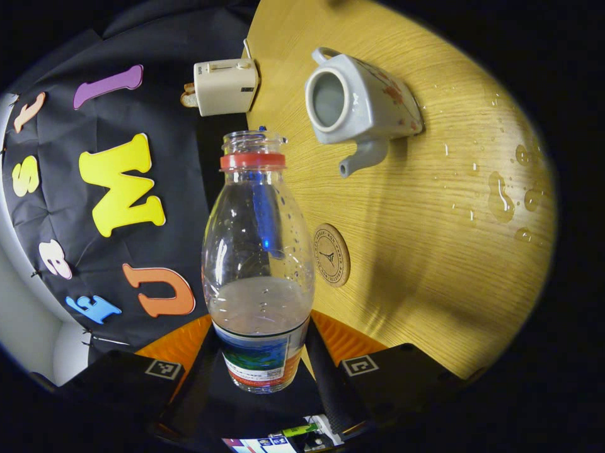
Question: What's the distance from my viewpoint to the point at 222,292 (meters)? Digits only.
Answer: 0.087

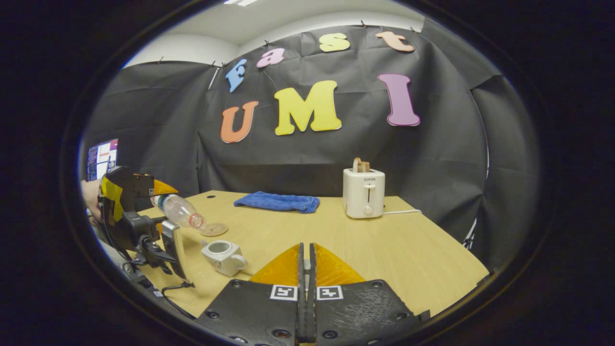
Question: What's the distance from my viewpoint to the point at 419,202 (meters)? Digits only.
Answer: 0.543

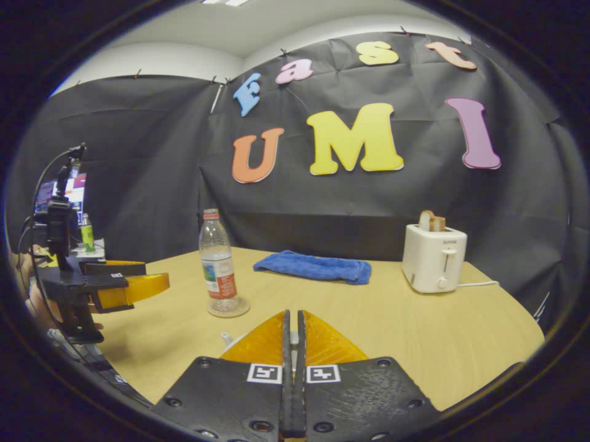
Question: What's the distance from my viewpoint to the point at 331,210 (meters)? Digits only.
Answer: 0.696

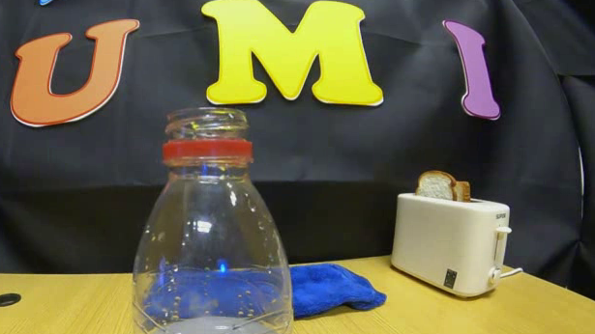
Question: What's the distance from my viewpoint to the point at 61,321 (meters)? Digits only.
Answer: 0.250

